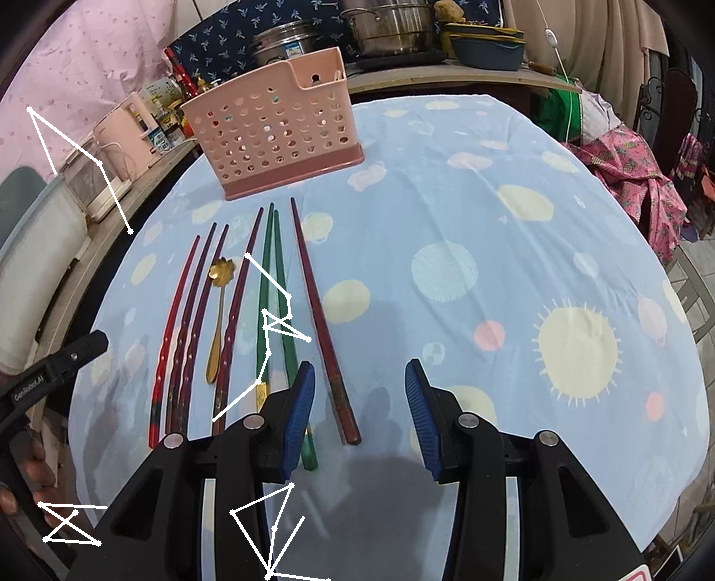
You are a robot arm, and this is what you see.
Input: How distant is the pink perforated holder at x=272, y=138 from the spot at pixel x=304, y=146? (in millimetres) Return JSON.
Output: {"answer_mm": 38}
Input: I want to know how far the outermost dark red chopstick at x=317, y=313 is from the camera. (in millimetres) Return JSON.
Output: {"answer_mm": 183}
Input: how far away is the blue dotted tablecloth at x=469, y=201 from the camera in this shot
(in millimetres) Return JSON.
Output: {"answer_mm": 214}
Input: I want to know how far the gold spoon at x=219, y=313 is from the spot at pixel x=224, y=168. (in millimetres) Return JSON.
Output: {"answer_mm": 192}
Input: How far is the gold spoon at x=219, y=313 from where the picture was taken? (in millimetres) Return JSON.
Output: {"answer_mm": 209}
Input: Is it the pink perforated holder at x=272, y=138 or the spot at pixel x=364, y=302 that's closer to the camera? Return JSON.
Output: {"answer": "spot at pixel x=364, y=302"}
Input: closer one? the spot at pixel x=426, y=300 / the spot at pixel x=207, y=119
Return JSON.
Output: {"answer": "spot at pixel x=426, y=300"}
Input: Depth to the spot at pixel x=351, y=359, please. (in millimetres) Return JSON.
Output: {"answer_mm": 162}
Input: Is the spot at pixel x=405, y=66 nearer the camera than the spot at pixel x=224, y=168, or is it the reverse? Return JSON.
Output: {"answer": "spot at pixel x=224, y=168"}
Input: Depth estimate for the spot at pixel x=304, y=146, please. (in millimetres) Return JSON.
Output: {"answer_mm": 272}
